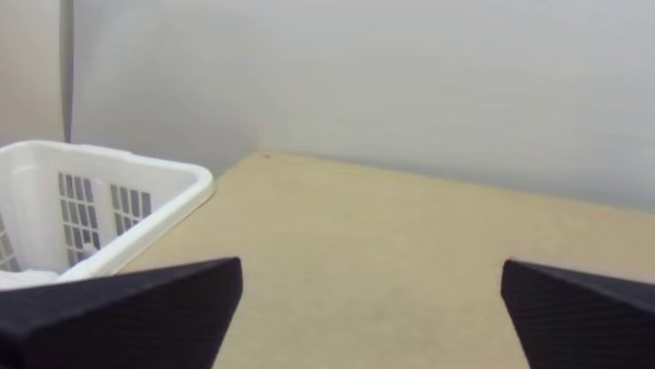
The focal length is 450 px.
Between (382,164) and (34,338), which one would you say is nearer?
(34,338)

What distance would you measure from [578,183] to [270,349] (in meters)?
0.490

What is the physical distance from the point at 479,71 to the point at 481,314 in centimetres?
34.6

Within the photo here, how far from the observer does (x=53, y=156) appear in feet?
1.866

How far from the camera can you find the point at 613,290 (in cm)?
6.3

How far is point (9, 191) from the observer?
22.14 inches

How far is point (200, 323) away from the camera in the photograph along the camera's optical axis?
87mm

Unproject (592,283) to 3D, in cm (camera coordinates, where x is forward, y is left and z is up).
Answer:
(7.0, -4.8, -1.9)

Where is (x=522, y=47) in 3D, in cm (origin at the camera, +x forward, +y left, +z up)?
(49.5, -24.0, 17.0)

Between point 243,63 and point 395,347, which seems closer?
point 395,347

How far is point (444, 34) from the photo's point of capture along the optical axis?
51.2cm

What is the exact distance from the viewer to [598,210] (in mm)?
416

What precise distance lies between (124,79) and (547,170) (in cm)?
63.7

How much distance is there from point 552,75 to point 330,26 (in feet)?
0.953

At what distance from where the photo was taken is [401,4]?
1.669 ft

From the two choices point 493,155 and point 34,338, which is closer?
point 34,338

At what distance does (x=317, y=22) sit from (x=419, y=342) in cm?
42.2

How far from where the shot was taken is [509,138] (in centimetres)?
54.1

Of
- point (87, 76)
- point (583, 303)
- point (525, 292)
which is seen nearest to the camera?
point (583, 303)

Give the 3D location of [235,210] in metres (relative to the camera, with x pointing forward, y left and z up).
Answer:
(0.376, 0.079, -0.023)

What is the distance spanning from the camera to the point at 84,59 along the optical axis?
64.1cm

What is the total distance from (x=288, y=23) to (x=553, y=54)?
343 mm

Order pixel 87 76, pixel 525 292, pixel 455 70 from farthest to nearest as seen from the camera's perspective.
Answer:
pixel 87 76 → pixel 455 70 → pixel 525 292
